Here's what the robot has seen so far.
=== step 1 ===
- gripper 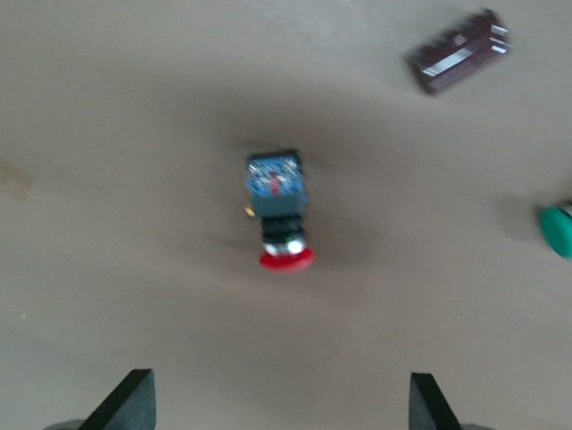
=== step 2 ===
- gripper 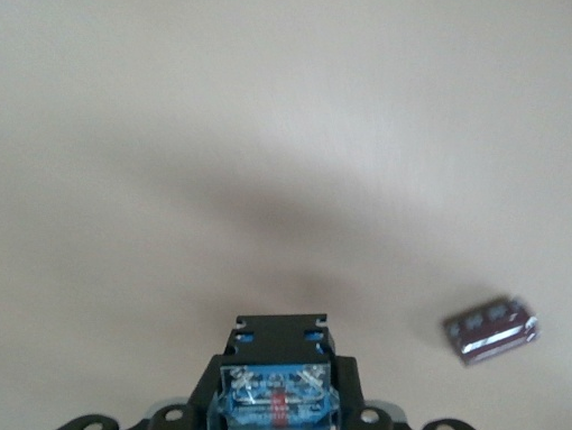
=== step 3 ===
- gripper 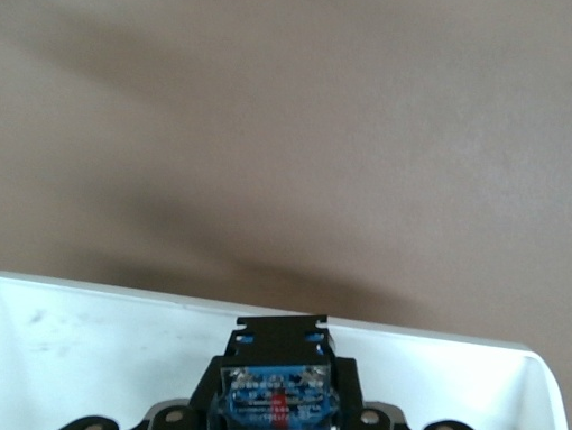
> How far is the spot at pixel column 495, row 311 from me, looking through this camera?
31.2 cm
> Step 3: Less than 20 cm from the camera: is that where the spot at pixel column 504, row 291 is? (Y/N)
N
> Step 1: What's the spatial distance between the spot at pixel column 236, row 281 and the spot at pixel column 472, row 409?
23.2 cm
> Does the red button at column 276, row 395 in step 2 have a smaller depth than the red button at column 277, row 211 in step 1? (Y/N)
Y
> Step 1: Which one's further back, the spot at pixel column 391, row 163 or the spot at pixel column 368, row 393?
The spot at pixel column 368, row 393
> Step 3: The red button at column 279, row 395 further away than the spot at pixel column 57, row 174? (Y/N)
N
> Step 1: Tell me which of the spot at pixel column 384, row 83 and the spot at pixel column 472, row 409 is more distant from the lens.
The spot at pixel column 472, row 409
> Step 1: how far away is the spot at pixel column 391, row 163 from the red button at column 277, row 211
8.6 cm
